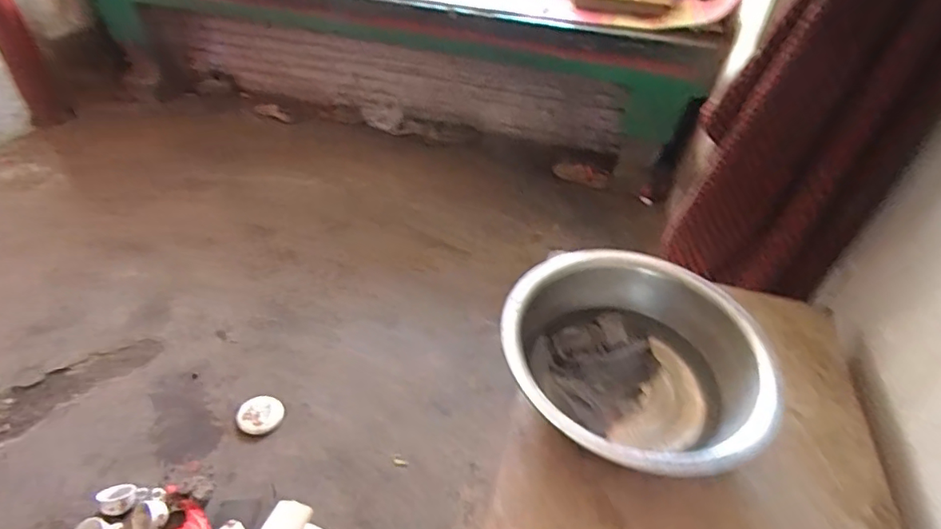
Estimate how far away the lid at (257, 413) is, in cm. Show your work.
Edge pixels: (236, 414), (285, 414)
Physical span: about 13.3 cm
Apparent span = 285 - 236 = 49 px
Focal length: about 530 px
Depth = focal length * physical span / apparent span = 530 * 13.3 / 49 = 143.9 cm
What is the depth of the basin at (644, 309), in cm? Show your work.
Edge pixels: (507, 363), (776, 363)
Physical span: about 30.4 cm
Apparent span = 776 - 507 = 269 px
Depth = focal length * physical span / apparent span = 530 * 30.4 / 269 = 59.9 cm
